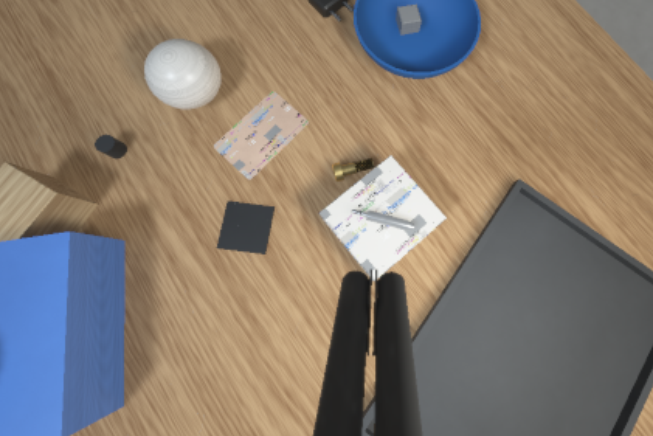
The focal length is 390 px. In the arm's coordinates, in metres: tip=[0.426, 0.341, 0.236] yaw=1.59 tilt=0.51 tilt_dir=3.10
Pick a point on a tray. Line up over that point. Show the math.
Tray: pixel (537, 379)
Going straight down, the gripper lands at: (365, 284)
Offset right in the picture ≈ 0.160 m
Offset up in the picture ≈ -0.078 m
Picture right, in the arm's axes = (cos(yaw), sin(yaw)) = (cos(1.59), sin(1.59)) = (-0.019, 1.000)
Picture up, in the arm's axes = (-sin(yaw), cos(yaw)) = (-1.000, -0.019)
Move = offset right × picture right + offset up × picture up = 0.160 × (-0.019, 1.000) + (-0.078) × (-1.000, -0.019) = (0.075, 0.161) m
New position = tip + move = (0.426, 0.341) + (0.075, 0.161) = (0.501, 0.502) m
Distance to move = √(0.075² + 0.161²) = 0.178 m
Lined up before moving (within 0.02 m)? 0.178 ≥ 0.02, so no
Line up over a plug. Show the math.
Plug: pixel (386, 219)
Going straight down, the gripper lands at: (365, 284)
Offset right in the picture ≈ 0.015 m
Offset up in the picture ≈ 0.054 m
Picture right, in the arm's axes = (cos(yaw), sin(yaw)) = (cos(1.59), sin(1.59)) = (-0.019, 1.000)
Picture up, in the arm's axes = (-sin(yaw), cos(yaw)) = (-1.000, -0.019)
Move = offset right × picture right + offset up × picture up = 0.015 × (-0.019, 1.000) + 0.054 × (-1.000, -0.019) = (-0.054, 0.014) m
New position = tip + move = (0.426, 0.341) + (-0.054, 0.014) = (0.372, 0.355) m
Distance to move = √((-0.054)² + 0.014²) = 0.056 m
Lined up before moving (within 0.02 m)? 0.056 ≥ 0.02, so no
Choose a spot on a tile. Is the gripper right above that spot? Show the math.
Tile: pixel (245, 227)
Going straight down, the gripper lands at: (365, 284)
Offset right in the picture ≈ -0.118 m
Offset up in the picture ≈ 0.049 m
Picture right, in the arm's axes = (cos(yaw), sin(yaw)) = (cos(1.59), sin(1.59)) = (-0.019, 1.000)
Picture up, in the arm's axes = (-sin(yaw), cos(yaw)) = (-1.000, -0.019)
Move = offset right × picture right + offset up × picture up = -0.118 × (-0.019, 1.000) + 0.049 × (-1.000, -0.019) = (-0.047, -0.119) m
New position = tip + move = (0.426, 0.341) + (-0.047, -0.119) = (0.379, 0.222) m
Distance to move = √((-0.047)² + (-0.119)²) = 0.128 m
Lined up (within 0.02 m)? 0.128 ≥ 0.02, so no
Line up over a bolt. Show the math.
Bolt: pixel (351, 168)
Going straight down, the gripper lands at: (365, 284)
Offset right in the picture ≈ -0.019 m
Offset up in the picture ≈ 0.110 m
Picture right, in the arm's axes = (cos(yaw), sin(yaw)) = (cos(1.59), sin(1.59)) = (-0.019, 1.000)
Picture up, in the arm's axes = (-sin(yaw), cos(yaw)) = (-1.000, -0.019)
Move = offset right × picture right + offset up × picture up = -0.019 × (-0.019, 1.000) + 0.110 × (-1.000, -0.019) = (-0.110, -0.021) m
New position = tip + move = (0.426, 0.341) + (-0.110, -0.021) = (0.316, 0.320) m
Distance to move = √((-0.110)² + (-0.021)²) = 0.112 m
Lined up before moving (within 0.02 m)? 0.112 ≥ 0.02, so no
